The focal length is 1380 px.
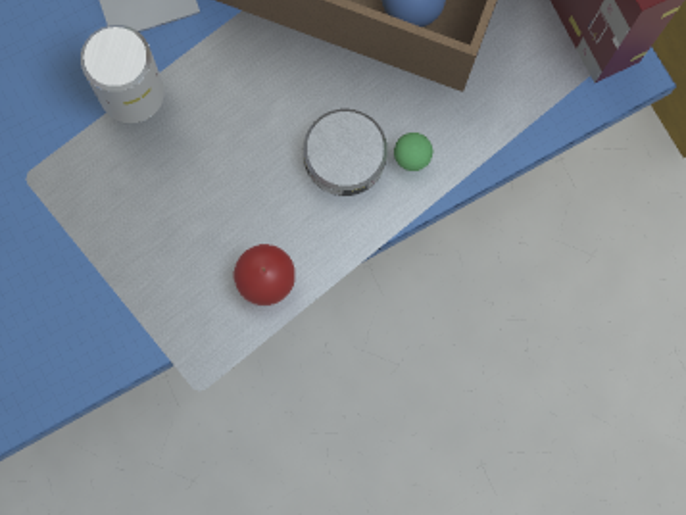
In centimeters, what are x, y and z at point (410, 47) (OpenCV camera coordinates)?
(6.7, -20.9, 136.0)

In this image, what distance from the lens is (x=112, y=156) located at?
1.416 m

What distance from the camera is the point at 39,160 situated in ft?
4.641

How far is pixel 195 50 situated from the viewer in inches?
56.57

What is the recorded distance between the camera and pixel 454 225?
6.987ft

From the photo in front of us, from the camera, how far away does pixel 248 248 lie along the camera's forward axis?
1.369 m

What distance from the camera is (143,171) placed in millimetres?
1414

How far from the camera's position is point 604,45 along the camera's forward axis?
1.355 meters

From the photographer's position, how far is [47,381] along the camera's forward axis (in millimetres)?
1377

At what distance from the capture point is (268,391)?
2082 mm
